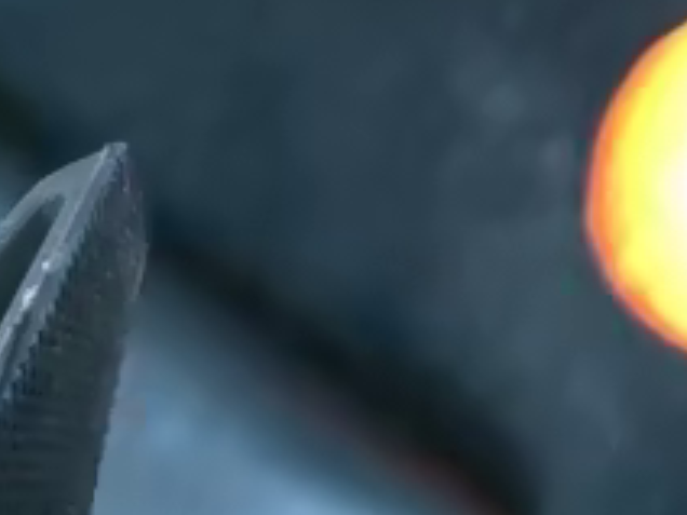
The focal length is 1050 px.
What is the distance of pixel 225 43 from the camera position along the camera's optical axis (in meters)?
0.219

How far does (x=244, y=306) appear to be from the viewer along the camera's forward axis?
0.217 meters

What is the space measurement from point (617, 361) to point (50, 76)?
134 millimetres

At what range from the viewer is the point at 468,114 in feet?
0.742

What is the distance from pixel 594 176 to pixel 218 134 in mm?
82

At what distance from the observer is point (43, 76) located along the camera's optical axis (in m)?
0.213

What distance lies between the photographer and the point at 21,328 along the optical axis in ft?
0.317

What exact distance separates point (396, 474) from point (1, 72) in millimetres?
110

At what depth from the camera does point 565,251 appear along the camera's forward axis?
228 mm

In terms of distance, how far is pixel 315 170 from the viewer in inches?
8.68

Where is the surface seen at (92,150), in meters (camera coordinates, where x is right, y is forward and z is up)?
(-0.050, 0.213, 0.022)

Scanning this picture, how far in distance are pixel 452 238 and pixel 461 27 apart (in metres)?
0.046

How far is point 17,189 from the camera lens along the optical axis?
0.614 ft

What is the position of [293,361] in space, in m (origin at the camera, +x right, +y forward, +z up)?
(-0.010, 0.218, -0.021)

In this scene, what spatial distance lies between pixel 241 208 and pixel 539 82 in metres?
0.071

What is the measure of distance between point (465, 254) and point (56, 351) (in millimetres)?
133

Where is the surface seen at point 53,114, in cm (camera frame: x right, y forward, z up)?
(-5.7, 21.3, 2.9)

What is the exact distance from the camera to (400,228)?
222mm
